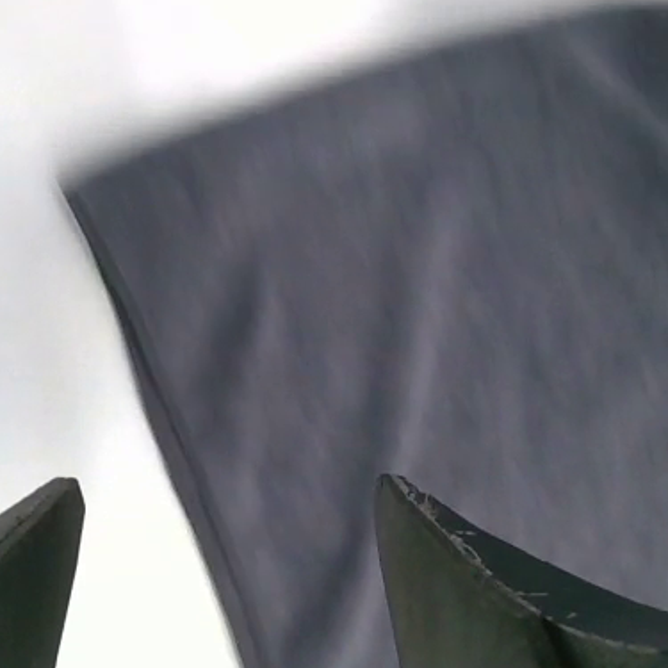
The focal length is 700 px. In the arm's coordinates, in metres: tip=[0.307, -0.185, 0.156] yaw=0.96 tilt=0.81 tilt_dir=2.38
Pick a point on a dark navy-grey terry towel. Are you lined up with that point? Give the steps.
Dark navy-grey terry towel: pixel (471, 269)
Where the gripper would land if lowered vertically: (177, 423)
Offset right in the picture ≈ 0.129 m
Offset up in the picture ≈ 0.065 m
Picture right, in the arm's axes = (cos(yaw), sin(yaw)) = (cos(0.96), sin(0.96)) = (0.574, 0.819)
Picture up, in the arm's axes = (-sin(yaw), cos(yaw)) = (-0.819, 0.574)
Move = offset right · picture right + offset up · picture up = 0.129 · (0.574, 0.819) + 0.065 · (-0.819, 0.574) = (0.021, 0.143) m
Target = tip + move = (0.307, -0.185) + (0.021, 0.143) = (0.328, -0.042) m
Length of the move = √(0.021² + 0.143²) = 0.145 m
Lined up (within 0.02 m)? 0.145 ≥ 0.02, so no
